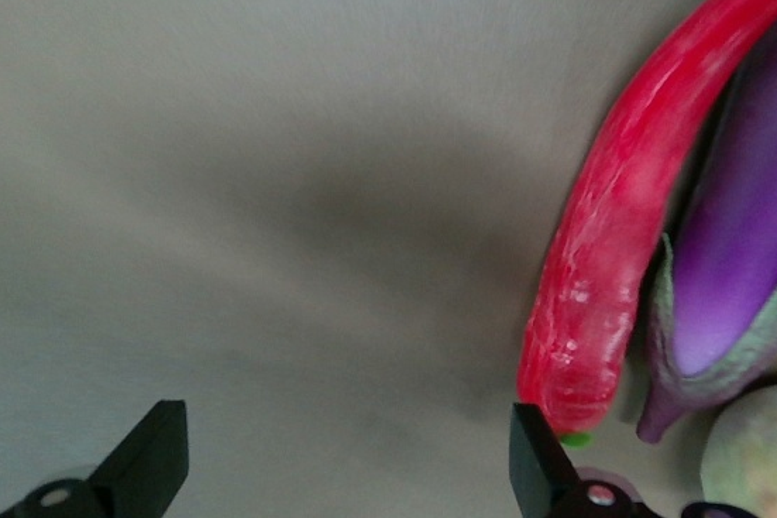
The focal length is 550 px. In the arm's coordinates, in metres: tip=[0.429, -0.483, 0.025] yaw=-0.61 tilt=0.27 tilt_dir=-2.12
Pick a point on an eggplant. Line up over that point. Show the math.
Eggplant: pixel (755, 232)
Going straight down, the gripper lands at: (354, 345)
Offset right in the picture ~ 0.119 m
Offset up in the picture ~ 0.051 m
Picture right, in the arm's axes = (cos(yaw), sin(yaw)) = (cos(-0.61), sin(-0.61)) = (0.820, -0.573)
Picture up, in the arm's axes = (-sin(yaw), cos(yaw)) = (0.573, 0.820)
Move = offset right * picture right + offset up * picture up = 0.119 * (0.820, -0.573) + 0.051 * (0.573, 0.820) = (0.127, -0.026) m
Goal = tip + move = (0.429, -0.483) + (0.127, -0.026) = (0.556, -0.509) m
Length of the move = sqrt(0.127**2 + (-0.026)**2) = 0.130 m
Lined up before moving (within 0.02 m)? 0.130 >= 0.02, so no
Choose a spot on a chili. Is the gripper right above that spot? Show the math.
Chili: pixel (635, 216)
Going straight down, the gripper lands at: (354, 345)
Offset right in the picture ~ 0.086 m
Offset up in the picture ~ 0.054 m
Picture right, in the arm's axes = (cos(yaw), sin(yaw)) = (cos(-0.61), sin(-0.61)) = (0.820, -0.573)
Picture up, in the arm's axes = (-sin(yaw), cos(yaw)) = (0.573, 0.820)
Move = offset right * picture right + offset up * picture up = 0.086 * (0.820, -0.573) + 0.054 * (0.573, 0.820) = (0.101, -0.005) m
Goal = tip + move = (0.429, -0.483) + (0.101, -0.005) = (0.530, -0.488) m
Length of the move = sqrt(0.101**2 + (-0.005)**2) = 0.101 m
Lined up (within 0.02 m)? 0.101 >= 0.02, so no
